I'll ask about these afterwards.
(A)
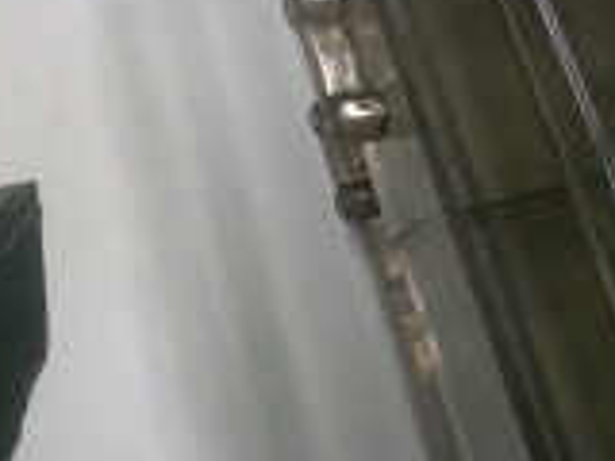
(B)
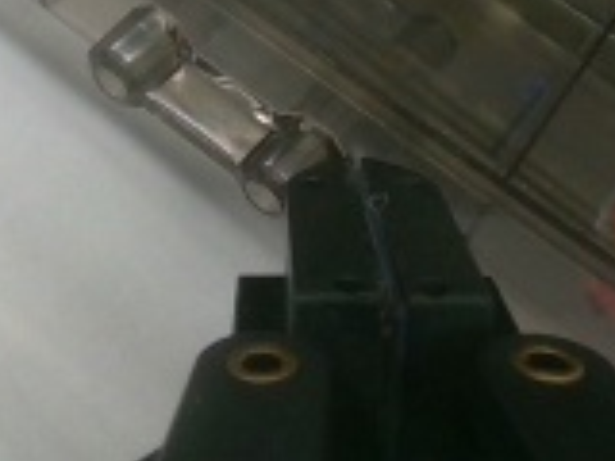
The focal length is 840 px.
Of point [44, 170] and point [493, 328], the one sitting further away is point [44, 170].
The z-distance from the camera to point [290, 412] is 0.064m.
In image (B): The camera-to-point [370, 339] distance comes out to 0.076m.
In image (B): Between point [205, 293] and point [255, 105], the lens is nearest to point [255, 105].
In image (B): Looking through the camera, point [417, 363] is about 0.075m away.
